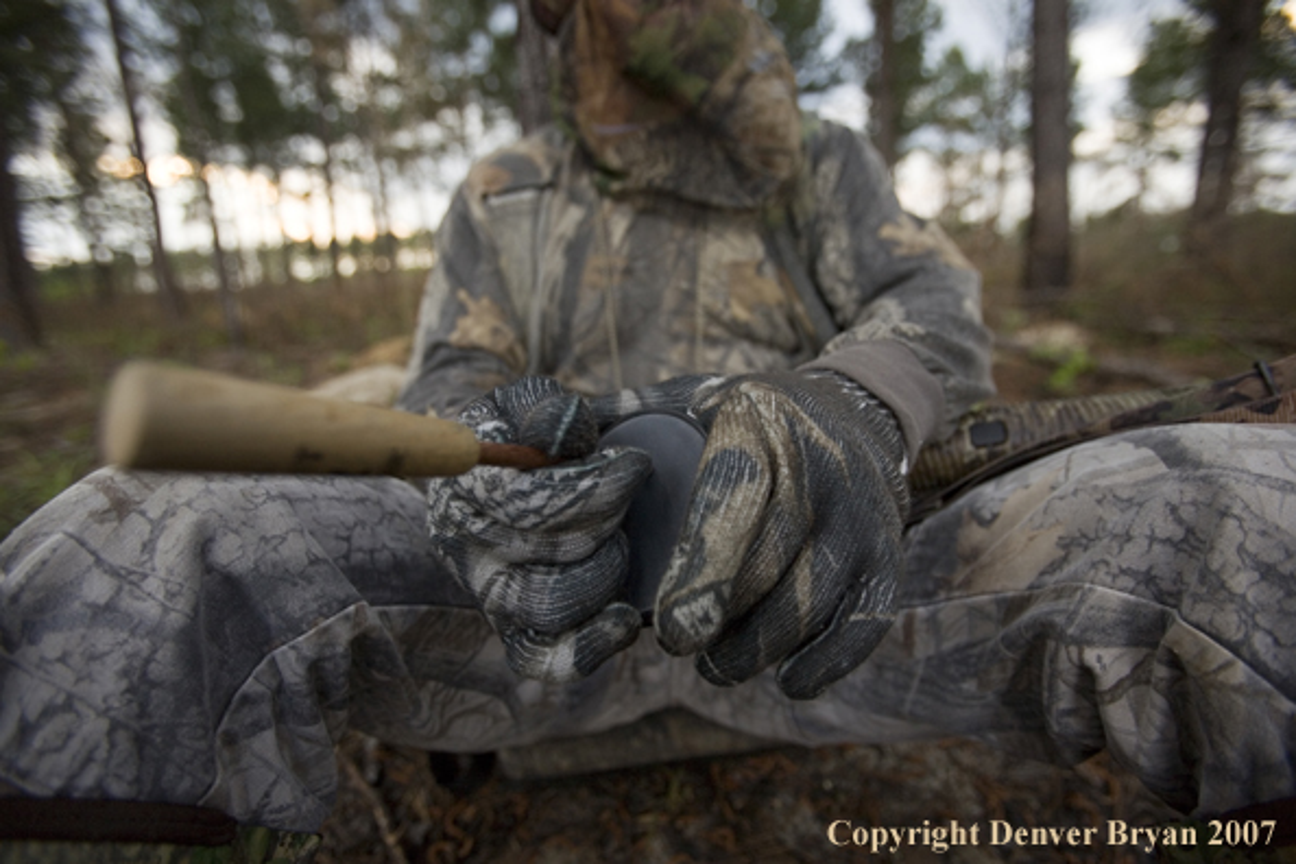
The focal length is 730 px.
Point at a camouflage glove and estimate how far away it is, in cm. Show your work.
Position in the image: (782, 529)
Edge pixels: (782, 376), (786, 690)
Span in the image = sqrt((786 - 782)^2 + (690 - 376)^2) = 314 px
Actual span: about 15.0 cm
Depth = focal length * actual span / span in the image = 730 * 15.0 / 314 = 34.9 cm
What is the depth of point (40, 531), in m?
0.331
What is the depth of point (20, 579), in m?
0.313
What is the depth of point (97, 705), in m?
0.311
